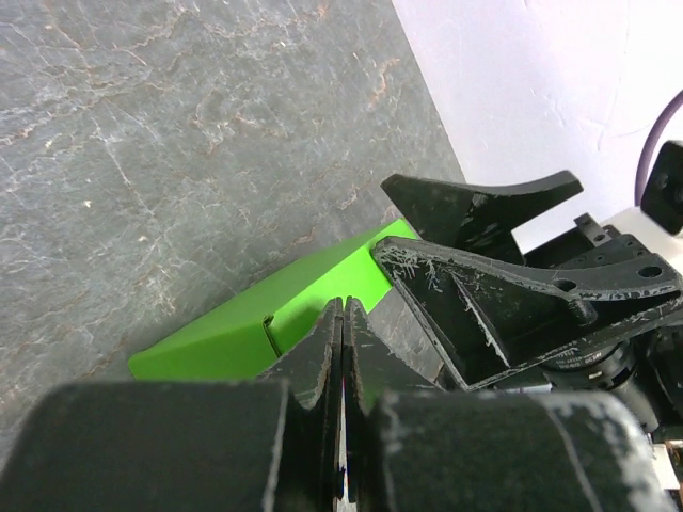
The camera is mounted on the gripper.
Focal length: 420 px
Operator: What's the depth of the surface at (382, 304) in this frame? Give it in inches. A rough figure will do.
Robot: Roughly 14 in.
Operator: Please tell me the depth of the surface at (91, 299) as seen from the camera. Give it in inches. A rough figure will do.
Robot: Roughly 6 in.
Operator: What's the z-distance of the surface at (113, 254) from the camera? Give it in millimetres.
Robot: Roughly 176 mm.
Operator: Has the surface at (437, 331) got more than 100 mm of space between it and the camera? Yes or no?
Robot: Yes.
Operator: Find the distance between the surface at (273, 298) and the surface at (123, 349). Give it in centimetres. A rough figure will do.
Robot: Roughly 7 cm.
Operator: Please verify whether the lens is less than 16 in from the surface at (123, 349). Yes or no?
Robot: Yes.
